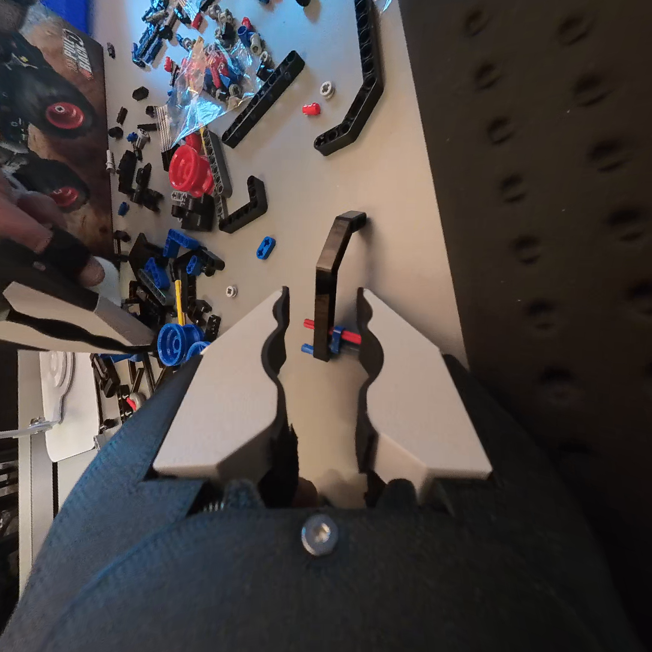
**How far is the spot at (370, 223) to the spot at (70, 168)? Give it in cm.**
31.8 cm

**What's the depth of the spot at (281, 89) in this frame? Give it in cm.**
18.4 cm

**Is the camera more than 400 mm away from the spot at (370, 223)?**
no

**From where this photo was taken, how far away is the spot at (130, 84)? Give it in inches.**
11.8 in

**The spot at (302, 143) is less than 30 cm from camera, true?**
yes

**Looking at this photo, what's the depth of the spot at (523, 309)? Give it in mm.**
101 mm

